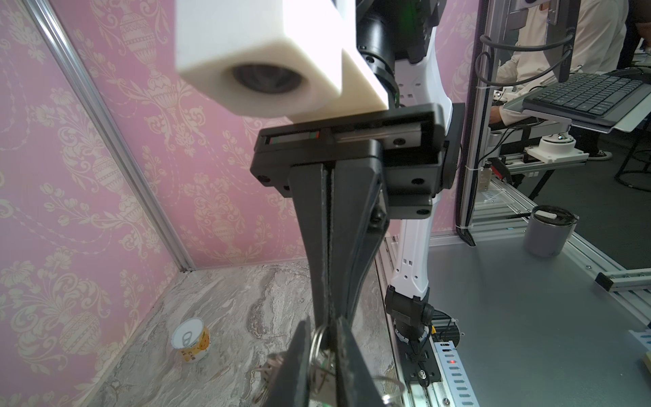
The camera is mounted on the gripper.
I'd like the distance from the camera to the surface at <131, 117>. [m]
0.65 m

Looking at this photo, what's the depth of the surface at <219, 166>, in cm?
71 cm

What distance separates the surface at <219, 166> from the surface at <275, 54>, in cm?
74 cm

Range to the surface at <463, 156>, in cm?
64 cm

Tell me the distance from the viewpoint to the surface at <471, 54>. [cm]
54 cm

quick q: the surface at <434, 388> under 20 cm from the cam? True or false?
false

